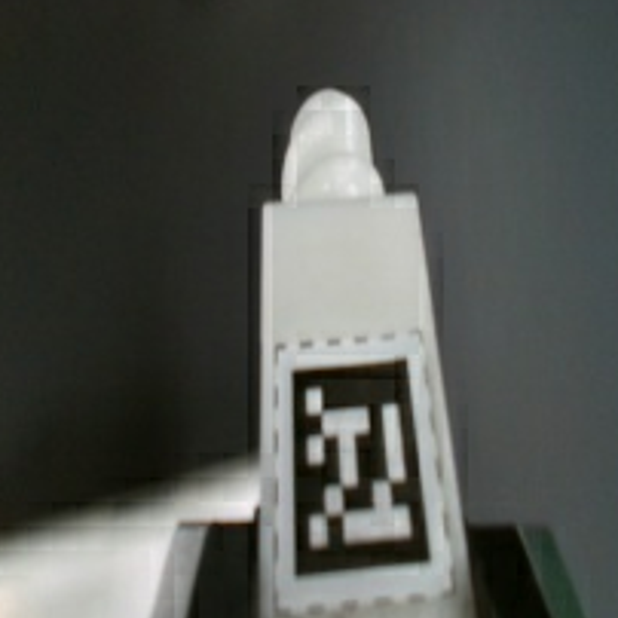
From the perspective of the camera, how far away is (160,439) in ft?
0.638

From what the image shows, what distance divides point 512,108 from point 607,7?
0.204 ft

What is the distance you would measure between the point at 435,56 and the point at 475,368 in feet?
0.270

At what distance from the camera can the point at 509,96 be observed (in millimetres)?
225

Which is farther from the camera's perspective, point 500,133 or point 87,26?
point 500,133

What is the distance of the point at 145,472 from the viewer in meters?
0.193

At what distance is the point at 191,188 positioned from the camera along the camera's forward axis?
0.201 metres

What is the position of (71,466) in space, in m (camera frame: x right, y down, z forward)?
(-0.091, 0.034, 0.189)

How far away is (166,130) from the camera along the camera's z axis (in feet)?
0.657

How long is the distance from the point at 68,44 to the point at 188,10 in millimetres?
47

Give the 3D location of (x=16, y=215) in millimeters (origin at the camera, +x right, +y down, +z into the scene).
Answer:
(-112, -20, 191)

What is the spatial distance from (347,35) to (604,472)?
164mm

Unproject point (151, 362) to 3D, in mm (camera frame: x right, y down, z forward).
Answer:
(-63, 12, 195)

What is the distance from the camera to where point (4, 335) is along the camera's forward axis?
0.618 feet

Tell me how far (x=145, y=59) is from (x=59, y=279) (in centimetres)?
6.0

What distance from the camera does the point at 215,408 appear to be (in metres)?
0.198

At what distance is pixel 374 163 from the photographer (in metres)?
0.213

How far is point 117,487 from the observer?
0.191 meters

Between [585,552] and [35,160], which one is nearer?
[35,160]

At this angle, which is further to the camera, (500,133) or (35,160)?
(500,133)

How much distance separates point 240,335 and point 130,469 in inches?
2.02
